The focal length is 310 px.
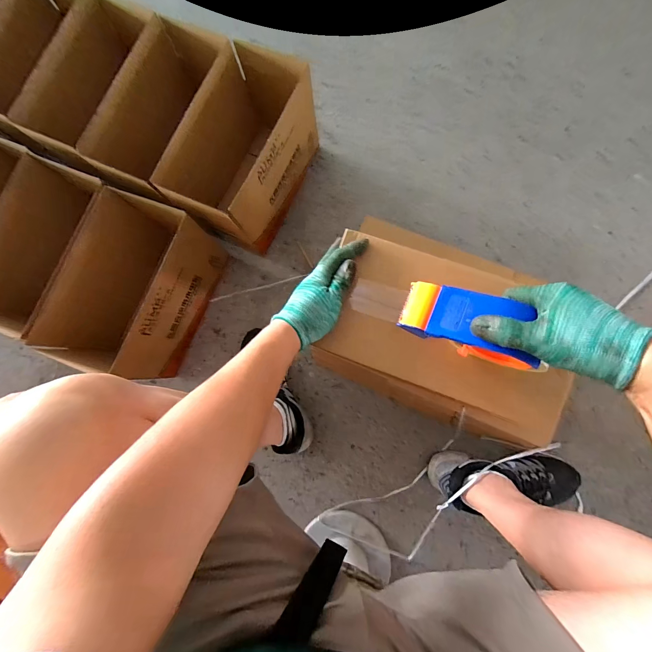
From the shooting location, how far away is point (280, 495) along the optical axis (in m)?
0.71

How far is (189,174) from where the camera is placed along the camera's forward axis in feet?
2.24

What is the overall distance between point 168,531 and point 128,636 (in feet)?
0.17

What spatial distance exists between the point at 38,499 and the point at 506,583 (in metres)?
0.48

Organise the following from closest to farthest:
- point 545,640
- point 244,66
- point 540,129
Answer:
point 545,640 < point 244,66 < point 540,129

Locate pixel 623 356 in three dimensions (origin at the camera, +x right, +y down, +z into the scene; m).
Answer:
(0.242, 0.025, 0.251)

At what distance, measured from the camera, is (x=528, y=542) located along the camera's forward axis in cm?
43.1

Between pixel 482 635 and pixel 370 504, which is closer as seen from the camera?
pixel 482 635

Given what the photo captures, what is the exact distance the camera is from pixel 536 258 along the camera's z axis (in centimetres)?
72.6

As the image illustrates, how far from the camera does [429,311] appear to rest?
353 mm

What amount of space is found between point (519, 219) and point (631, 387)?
0.62 m

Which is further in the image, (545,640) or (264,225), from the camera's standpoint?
(264,225)

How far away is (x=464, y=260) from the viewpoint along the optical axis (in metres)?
0.65

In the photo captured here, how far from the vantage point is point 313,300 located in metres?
0.39

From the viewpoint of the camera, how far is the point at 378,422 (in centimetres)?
72.5

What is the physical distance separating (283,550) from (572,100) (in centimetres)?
112.0

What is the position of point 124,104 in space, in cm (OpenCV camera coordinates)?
(-44.1, -48.6, 67.8)

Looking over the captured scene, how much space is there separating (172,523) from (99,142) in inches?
30.68

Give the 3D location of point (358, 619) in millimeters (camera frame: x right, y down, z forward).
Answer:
(33, 302, 319)

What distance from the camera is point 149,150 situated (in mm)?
750

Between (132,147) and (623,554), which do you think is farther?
(132,147)

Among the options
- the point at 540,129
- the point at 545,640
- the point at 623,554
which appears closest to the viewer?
the point at 545,640

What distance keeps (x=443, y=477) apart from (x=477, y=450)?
111 millimetres
